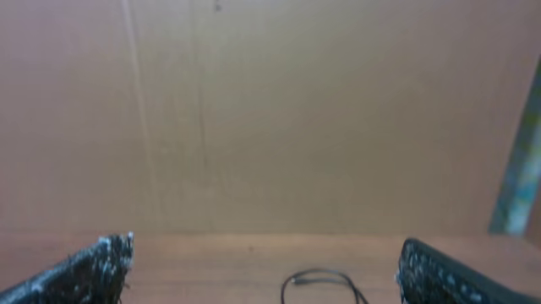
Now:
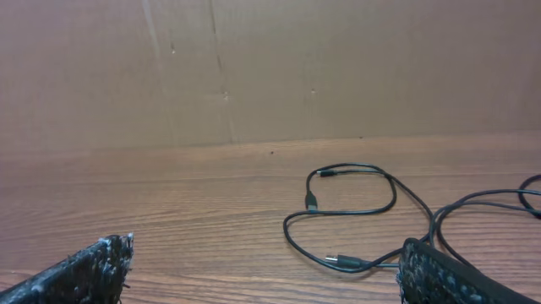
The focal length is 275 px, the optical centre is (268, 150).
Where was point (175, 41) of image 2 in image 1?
[167, 142]
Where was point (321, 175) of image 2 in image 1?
[296, 283]
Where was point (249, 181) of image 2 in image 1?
[229, 287]
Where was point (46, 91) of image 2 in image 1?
[34, 174]
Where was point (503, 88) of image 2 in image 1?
[452, 200]
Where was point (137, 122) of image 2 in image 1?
[123, 208]
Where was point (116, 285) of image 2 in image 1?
on the gripper
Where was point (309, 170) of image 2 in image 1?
[285, 274]
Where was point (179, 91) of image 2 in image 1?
[167, 184]
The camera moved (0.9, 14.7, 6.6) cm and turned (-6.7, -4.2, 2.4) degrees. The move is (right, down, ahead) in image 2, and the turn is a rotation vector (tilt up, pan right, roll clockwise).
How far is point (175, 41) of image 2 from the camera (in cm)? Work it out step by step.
Same point in image 1: (167, 142)
Lens distortion: small
With the camera's turn undone = (167, 142) rotated by (6.7, 4.2, -2.4) degrees = (188, 114)
Disparity in y = 114 - 41 = 73 px
Pixels from centre = 114 - 150 = -36 px
Depth = (focal length * move down - pixels from centre * move ahead) / disparity = (275 * 14.7 - (-36) * 6.6) / 73 = (4042.5 - (-237.6)) / 73 = 4280.1 / 73 = 58.6 cm
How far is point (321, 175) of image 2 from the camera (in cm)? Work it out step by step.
Same point in image 1: (296, 283)
Lens distortion: small
With the camera's turn undone = (296, 283) rotated by (6.7, 4.2, -2.4) degrees = (319, 245)
Disparity in y = 245 - 175 = 70 px
Pixels from centre = 245 - 150 = 95 px
Depth = (focal length * move down - pixels from centre * move ahead) / disparity = (275 * 14.7 - 95 * 6.6) / 70 = (4042.5 - 627) / 70 = 3415.5 / 70 = 48.8 cm
